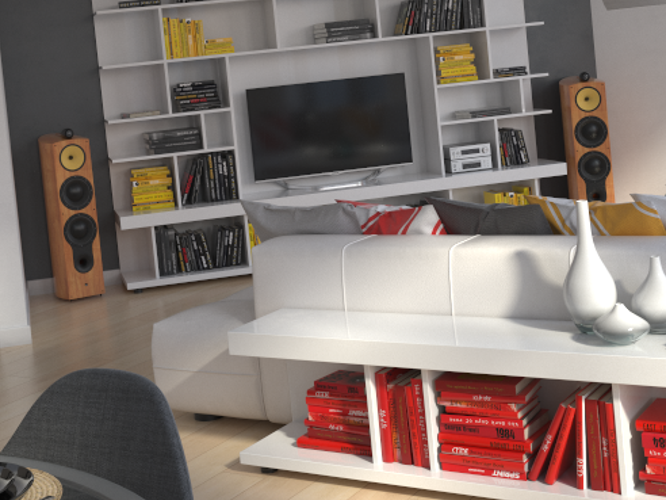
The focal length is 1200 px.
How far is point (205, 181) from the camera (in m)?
7.89
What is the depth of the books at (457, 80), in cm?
818.9
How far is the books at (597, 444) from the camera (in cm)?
355.2
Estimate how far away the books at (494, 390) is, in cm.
374.9
